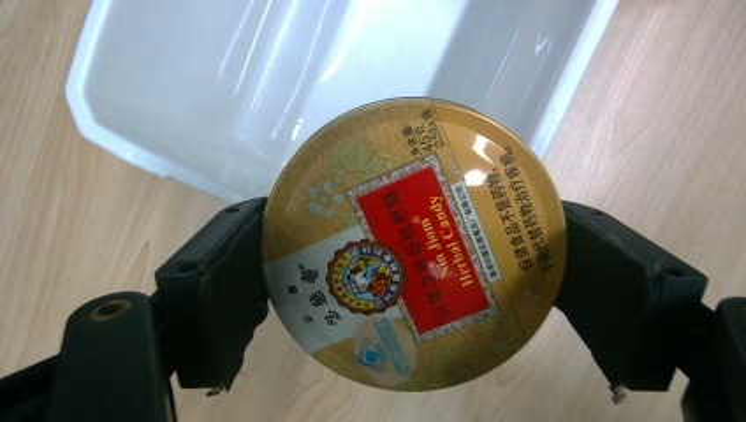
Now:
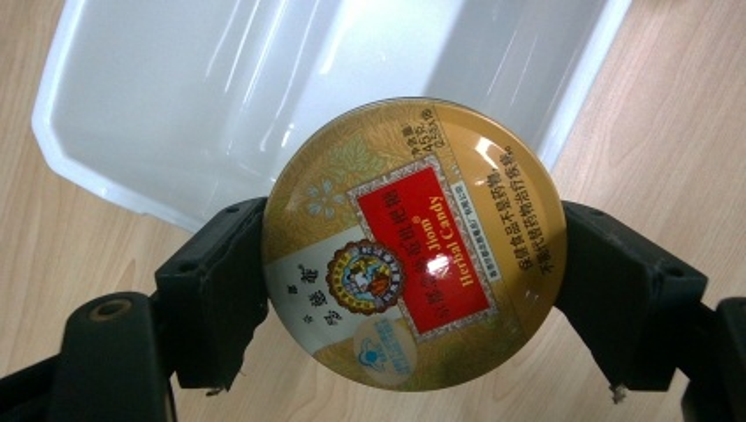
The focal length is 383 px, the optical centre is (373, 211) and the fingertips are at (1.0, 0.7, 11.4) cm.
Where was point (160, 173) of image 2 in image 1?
[181, 147]
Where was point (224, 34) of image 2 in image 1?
[236, 34]
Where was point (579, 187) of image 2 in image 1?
[583, 174]
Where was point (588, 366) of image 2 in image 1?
[585, 366]
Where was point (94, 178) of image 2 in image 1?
[121, 144]
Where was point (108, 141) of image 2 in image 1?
[133, 114]
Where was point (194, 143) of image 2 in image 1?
[211, 128]
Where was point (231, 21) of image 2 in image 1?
[243, 23]
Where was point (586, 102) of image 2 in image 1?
[588, 90]
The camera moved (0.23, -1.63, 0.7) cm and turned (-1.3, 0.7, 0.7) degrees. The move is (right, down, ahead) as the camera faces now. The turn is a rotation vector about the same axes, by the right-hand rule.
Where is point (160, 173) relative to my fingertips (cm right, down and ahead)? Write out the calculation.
Match in image 1: (181, 147)
Lens distortion: small
Corrected for the turn = (181, 147) rotated by (1.3, -0.7, -0.7) degrees = (173, 140)
Shift in y = 140 − 173 = -33 px
Pixels from centre = 140 − 211 = -71 px
Depth = (focal length × move down − pixels from centre × move ahead) / shift = (383 × (-1.63) − (-71) × 0.7) / (-33) = (-624.29 − (-49.7)) / (-33) = -574.59 / (-33) = 17.4 cm
Right of the camera = (x − centre x) × depth / focal length = (160 − 373) × 17.4 / 383 = -9.7 cm
Down from the camera = (y − centre y) × depth / focal length = (173 − 211) × 17.4 / 383 = -1.7 cm
Offset = (right, down, depth) − fingertips = (-9.7, -1.7, 17.4) − (1.0, 0.7, 11.4) = (-10.7, -2.4, 6.0) cm
Between the fingers? no
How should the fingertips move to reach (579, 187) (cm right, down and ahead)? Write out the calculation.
Match in image 1: (583, 174)
Lens distortion: small
Corrected for the turn = (583, 174) rotated by (1.3, -0.7, -0.7) degrees = (577, 163)
Shift in y = 163 − 187 = -24 px
Pixels from centre = 163 − 211 = -48 px
Depth = (focal length × move down − pixels from centre × move ahead) / shift = (383 × (-1.63) − (-48) × 0.7) / (-24) = (-624.29 − (-33.6)) / (-24) = -590.69 / (-24) = 24.6 cm
Right of the camera ≈ 13.4 cm
Down from the camera ≈ -1.6 cm
Offset = (right, down, depth) − fingertips = (13.4, -1.6, 24.6) − (1.0, 0.7, 11.4) = (12.4, -2.3, 13.2) cm
Between the fingers? no
